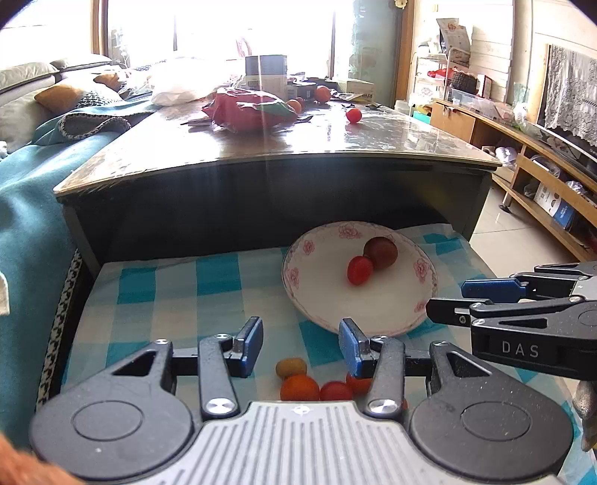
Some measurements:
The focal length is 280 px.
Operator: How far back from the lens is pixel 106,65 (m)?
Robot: 1.289m
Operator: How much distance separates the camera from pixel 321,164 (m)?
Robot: 0.292m
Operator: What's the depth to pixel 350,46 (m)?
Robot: 1.983m
